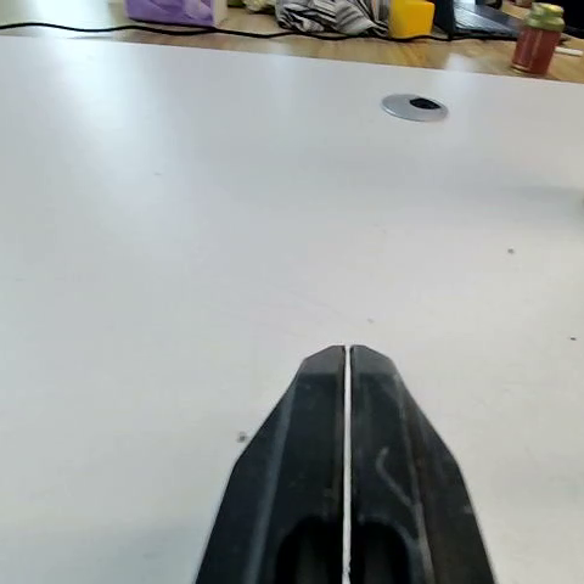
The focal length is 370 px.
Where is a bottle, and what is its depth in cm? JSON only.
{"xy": [542, 29], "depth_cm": 47.1}
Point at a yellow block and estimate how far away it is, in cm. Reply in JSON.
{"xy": [413, 24], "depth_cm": 57.0}
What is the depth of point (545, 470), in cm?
12.1
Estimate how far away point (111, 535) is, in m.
0.10
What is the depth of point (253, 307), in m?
0.16
